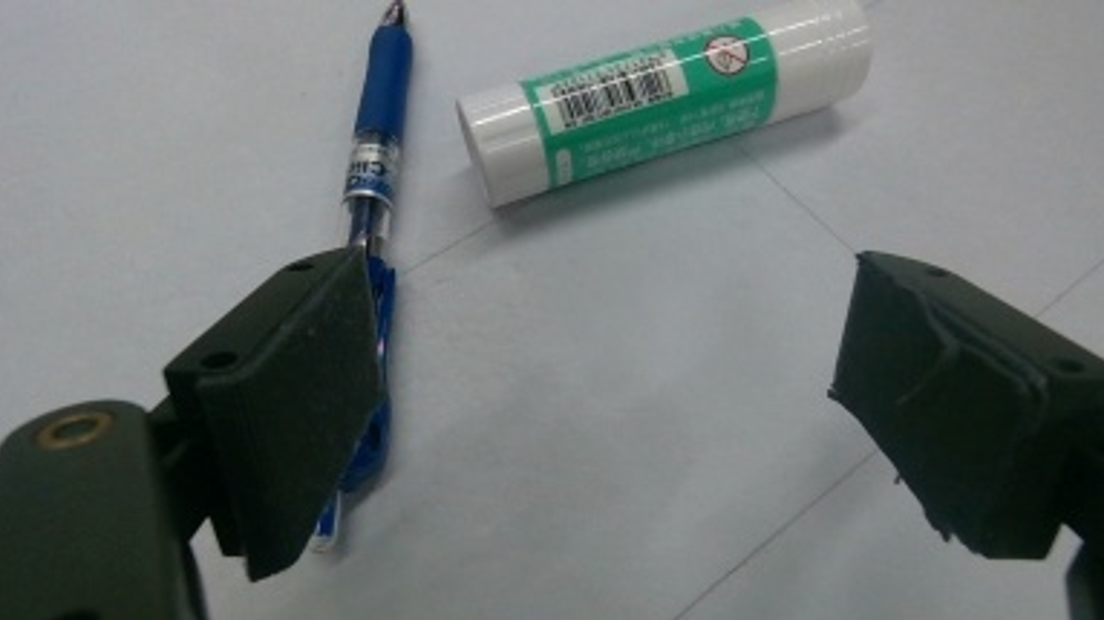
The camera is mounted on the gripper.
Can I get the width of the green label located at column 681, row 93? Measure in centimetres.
2.3 cm.

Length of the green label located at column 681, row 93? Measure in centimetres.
5.6 cm.

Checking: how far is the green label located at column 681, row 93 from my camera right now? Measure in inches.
5.5 in.

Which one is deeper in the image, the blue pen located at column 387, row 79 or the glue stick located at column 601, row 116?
The blue pen.

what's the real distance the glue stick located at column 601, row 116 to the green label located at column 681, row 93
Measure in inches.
0.8 in.

